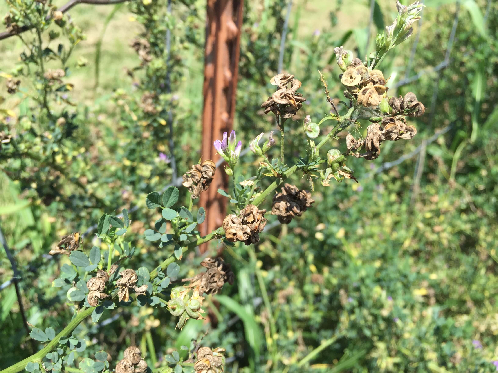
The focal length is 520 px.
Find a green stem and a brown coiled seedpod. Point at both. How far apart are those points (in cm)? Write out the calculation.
Green stem: pixel (184, 249), depth: about 21.3 cm
Brown coiled seedpod: pixel (291, 203), depth: about 21.6 cm
Gap across the image: about 4.8 cm
Depth gap = 21.6 - 21.3 = 0.3 cm
Distance = sqrt(gap across the image^2 + depth gap^2) = sqrt(4.8^2 + 0.3^2) = 4.8 cm
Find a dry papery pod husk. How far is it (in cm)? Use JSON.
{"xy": [284, 96], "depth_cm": 19.2}
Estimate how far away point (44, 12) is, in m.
0.28
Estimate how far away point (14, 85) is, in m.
0.31
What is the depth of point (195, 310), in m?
0.20
